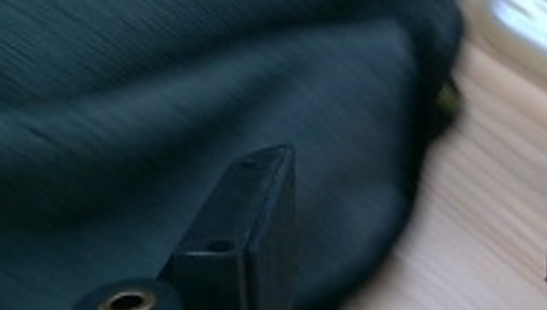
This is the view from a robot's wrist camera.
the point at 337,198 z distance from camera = 7.6 inches
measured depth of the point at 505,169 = 8.7 inches
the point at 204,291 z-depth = 2.8 inches
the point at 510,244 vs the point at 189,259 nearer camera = the point at 189,259
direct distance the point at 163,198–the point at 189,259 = 4.4 inches
